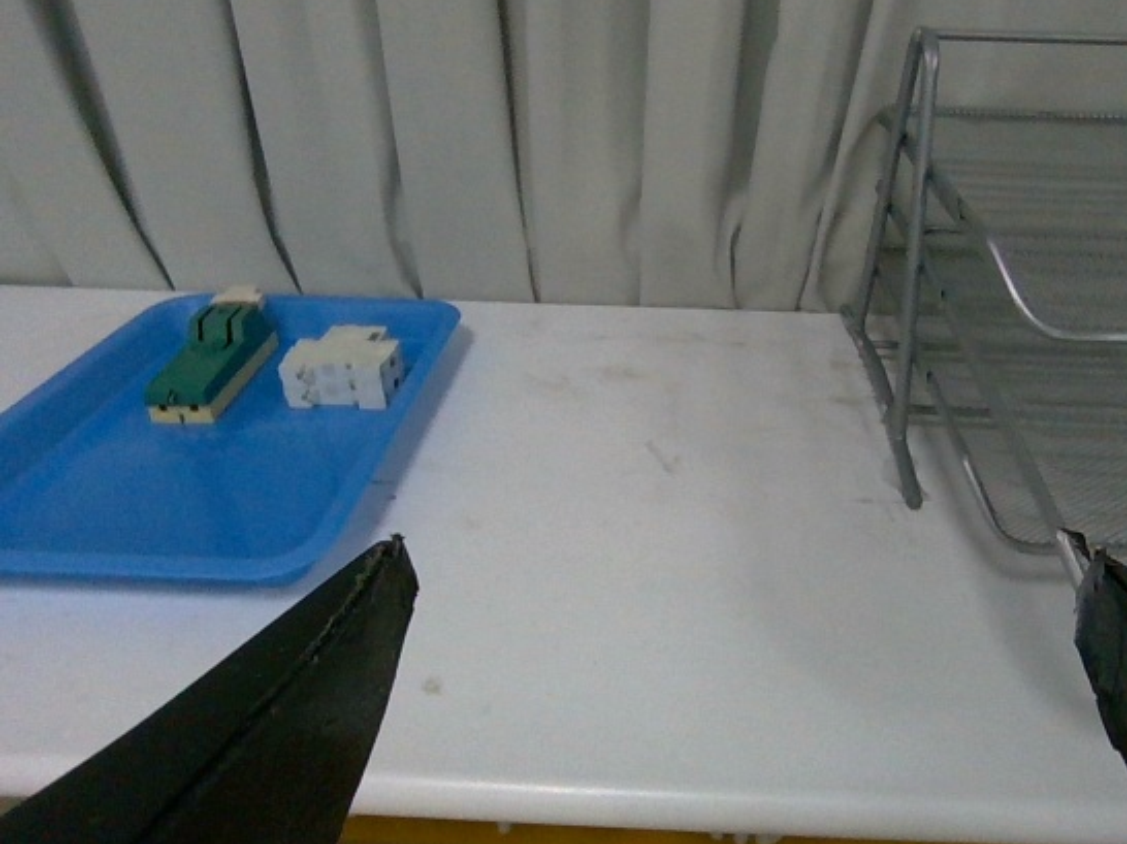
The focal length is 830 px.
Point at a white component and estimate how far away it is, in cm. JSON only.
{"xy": [351, 364], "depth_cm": 57.6}
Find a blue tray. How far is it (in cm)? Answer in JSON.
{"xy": [116, 496], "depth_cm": 51.4}
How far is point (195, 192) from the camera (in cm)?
69.1
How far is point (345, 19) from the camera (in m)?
0.600
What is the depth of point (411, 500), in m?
0.518
